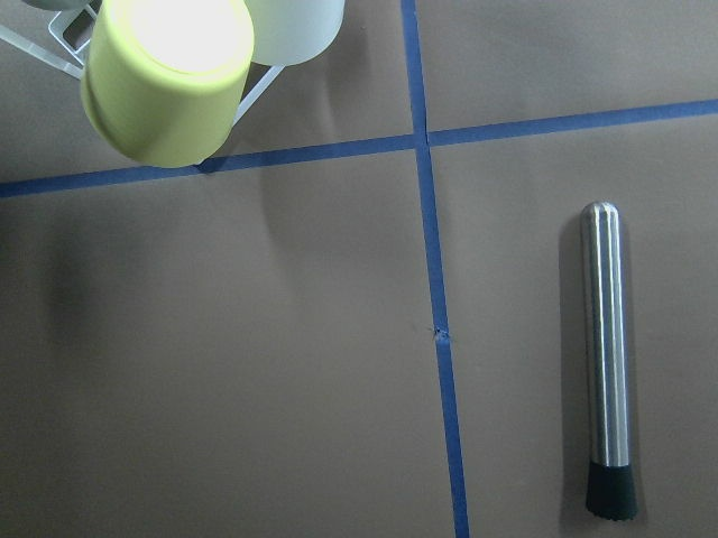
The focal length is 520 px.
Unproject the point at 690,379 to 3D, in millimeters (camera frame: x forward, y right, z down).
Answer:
(358, 228, 74)

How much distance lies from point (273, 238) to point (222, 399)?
0.119 meters

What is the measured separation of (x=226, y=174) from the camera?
355 millimetres

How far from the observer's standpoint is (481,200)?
1.157 feet

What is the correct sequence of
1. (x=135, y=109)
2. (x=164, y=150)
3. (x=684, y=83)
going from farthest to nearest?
1. (x=684, y=83)
2. (x=164, y=150)
3. (x=135, y=109)

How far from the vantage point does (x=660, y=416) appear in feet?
1.182

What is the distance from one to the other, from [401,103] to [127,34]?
0.197 meters

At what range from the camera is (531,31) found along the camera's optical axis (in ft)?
1.129

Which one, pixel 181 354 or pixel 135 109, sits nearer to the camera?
pixel 135 109

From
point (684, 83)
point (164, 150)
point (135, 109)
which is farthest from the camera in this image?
point (684, 83)

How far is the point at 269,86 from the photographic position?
351 millimetres

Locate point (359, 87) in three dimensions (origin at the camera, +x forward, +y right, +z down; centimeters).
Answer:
(34.9, 0.0, -12.3)

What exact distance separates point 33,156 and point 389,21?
259 mm

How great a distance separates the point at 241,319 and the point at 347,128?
0.150 m

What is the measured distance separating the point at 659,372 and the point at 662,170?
0.137 meters

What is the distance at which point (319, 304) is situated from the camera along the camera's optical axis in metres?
0.360

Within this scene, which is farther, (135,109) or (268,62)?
(268,62)

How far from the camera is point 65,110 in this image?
0.354 meters

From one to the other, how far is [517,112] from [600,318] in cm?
14.7

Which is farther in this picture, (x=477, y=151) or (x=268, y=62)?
(x=477, y=151)

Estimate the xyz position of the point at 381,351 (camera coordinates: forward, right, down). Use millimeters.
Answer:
(362, 16, 55)

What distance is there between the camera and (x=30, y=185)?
359 mm

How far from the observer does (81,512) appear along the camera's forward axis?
375 millimetres
